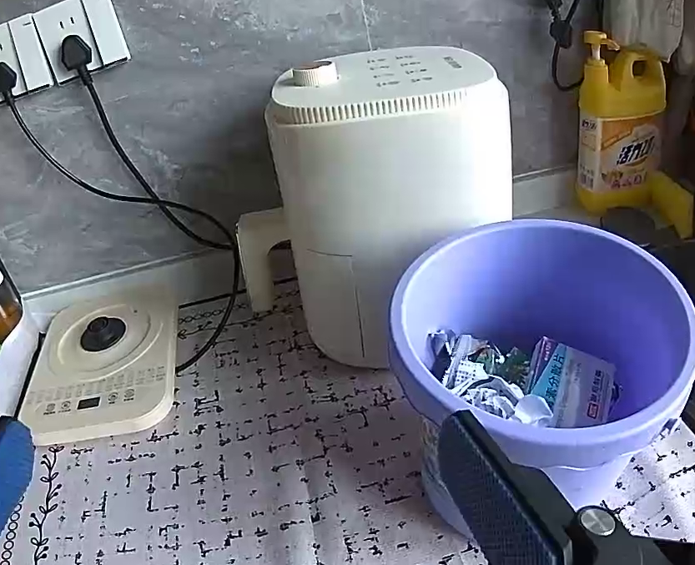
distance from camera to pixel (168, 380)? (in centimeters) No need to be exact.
around 47 cm

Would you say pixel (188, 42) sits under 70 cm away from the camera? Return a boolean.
true

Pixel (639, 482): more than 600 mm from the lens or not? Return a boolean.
false

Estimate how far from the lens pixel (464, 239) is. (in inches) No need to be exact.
around 14 in

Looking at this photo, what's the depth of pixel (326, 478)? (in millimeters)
around 395 mm

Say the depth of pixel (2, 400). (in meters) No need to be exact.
around 0.47 m

